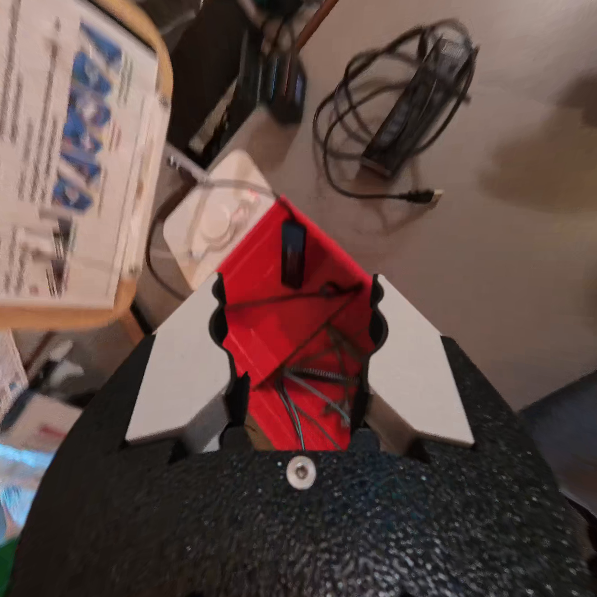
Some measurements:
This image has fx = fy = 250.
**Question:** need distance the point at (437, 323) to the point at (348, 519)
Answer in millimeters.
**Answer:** 332 mm.

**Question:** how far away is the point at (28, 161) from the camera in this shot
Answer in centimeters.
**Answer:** 22.0 cm.

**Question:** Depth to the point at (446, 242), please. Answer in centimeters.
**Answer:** 32.3 cm.

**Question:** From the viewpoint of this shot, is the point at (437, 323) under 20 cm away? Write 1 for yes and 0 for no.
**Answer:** 0

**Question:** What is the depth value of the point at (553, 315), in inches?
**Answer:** 11.2 in.

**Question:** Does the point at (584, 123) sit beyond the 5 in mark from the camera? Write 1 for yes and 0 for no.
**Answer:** 1

